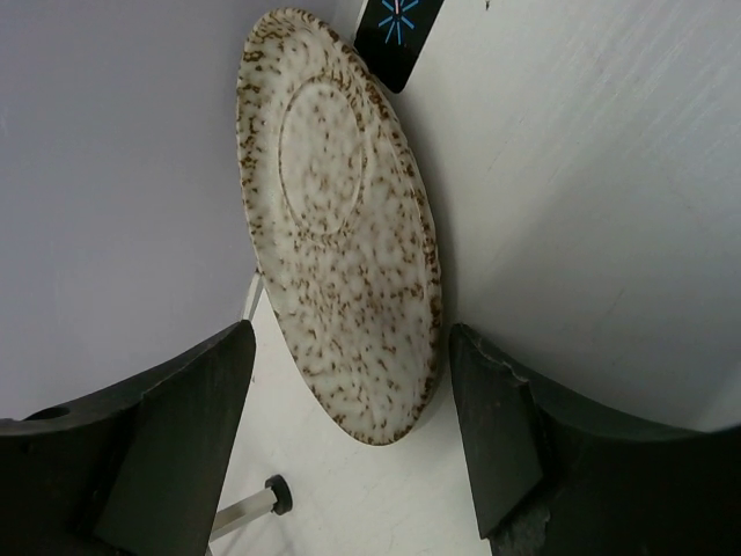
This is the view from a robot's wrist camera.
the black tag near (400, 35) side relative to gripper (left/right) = Right.
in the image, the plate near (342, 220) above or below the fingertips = Above.
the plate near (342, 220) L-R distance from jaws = 0.5 cm left.
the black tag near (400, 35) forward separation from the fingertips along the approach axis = 7.5 cm.
